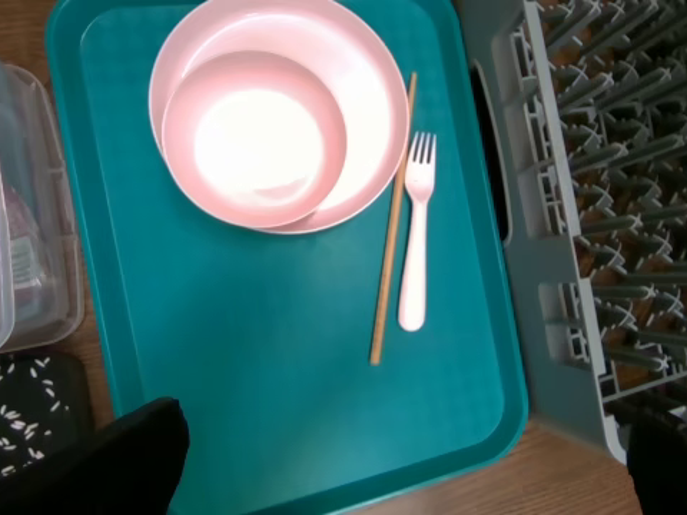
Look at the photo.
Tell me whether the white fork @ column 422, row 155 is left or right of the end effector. right
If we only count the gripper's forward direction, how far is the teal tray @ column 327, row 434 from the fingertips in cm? 19.2 cm
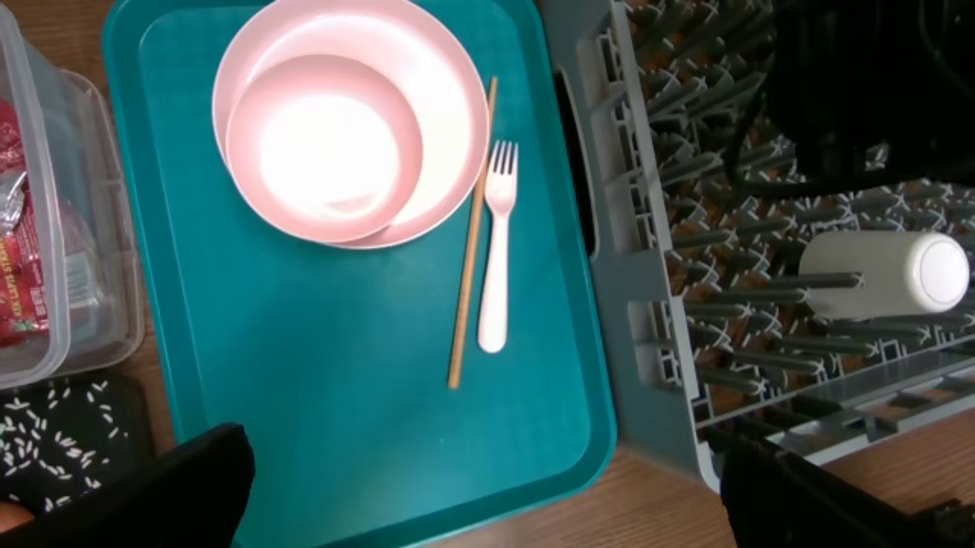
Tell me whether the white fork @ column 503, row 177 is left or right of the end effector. right
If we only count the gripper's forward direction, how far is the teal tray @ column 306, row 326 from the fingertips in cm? 22.4 cm
